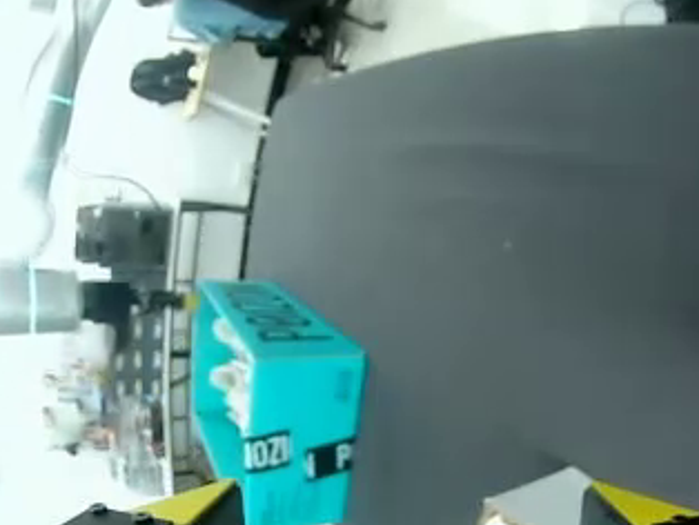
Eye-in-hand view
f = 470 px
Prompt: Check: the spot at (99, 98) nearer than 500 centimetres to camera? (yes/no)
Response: yes

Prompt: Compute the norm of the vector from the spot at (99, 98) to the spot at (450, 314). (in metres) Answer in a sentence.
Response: Taking depth into account, the spot at (99, 98) and the spot at (450, 314) are 3.13 metres apart.

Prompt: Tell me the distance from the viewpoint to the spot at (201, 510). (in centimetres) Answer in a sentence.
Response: The spot at (201, 510) is at a depth of 9 centimetres.

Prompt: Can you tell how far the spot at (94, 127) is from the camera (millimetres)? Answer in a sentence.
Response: Relative to the camera, the spot at (94, 127) sits at a depth of 2763 millimetres.

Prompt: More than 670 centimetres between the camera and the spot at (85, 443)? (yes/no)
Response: no

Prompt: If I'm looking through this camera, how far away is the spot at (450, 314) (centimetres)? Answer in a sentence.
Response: From the lens, the spot at (450, 314) is about 47 centimetres away.

